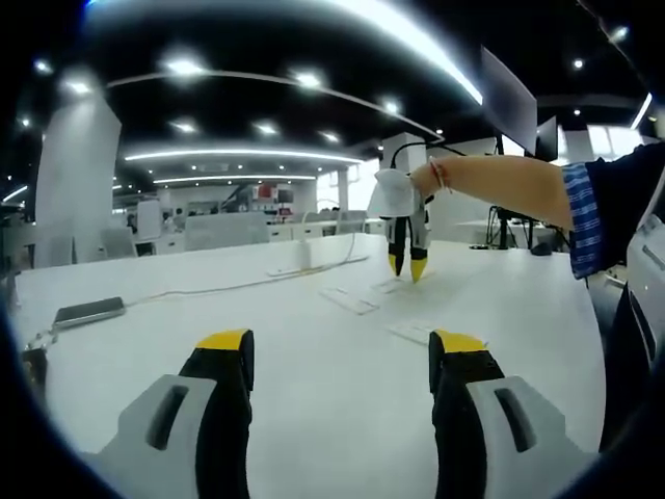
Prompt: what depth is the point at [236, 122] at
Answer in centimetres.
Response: 335.3cm.

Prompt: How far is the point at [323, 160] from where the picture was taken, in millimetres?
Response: 5536mm.

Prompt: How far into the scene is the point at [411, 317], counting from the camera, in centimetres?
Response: 27.2cm.

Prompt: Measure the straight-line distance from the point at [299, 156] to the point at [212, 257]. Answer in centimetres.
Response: 503.5cm.

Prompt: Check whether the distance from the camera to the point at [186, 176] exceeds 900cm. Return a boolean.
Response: False

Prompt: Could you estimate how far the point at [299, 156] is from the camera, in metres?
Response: 5.211m.

